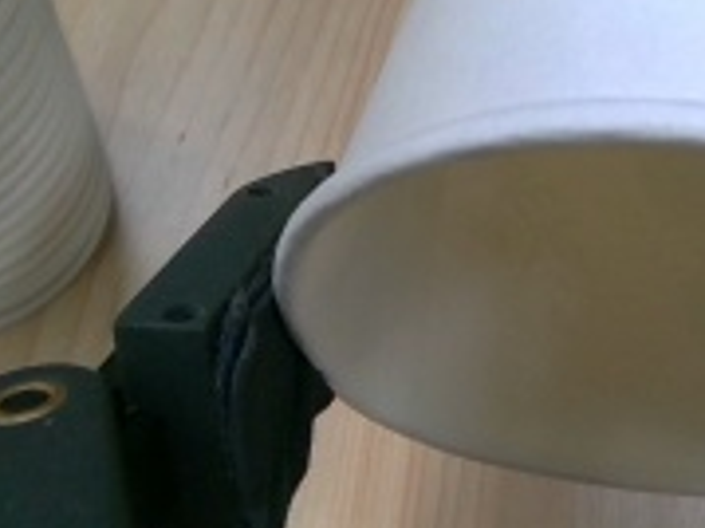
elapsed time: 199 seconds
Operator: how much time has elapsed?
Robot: 199 seconds have elapsed.
Operator: Tell me which of the point seen at (687, 132) and pixel (699, 510) sits nearer to the lens.
Robot: The point seen at (687, 132)
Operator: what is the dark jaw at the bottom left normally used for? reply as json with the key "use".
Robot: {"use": "gripping and holding objects"}
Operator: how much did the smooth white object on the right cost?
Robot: can't tell from the photo
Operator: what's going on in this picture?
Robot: a dark gripper finger is up against the rim of a white, hollow, cup-like object on a light wood surface, with a ridged pale object off to the left.
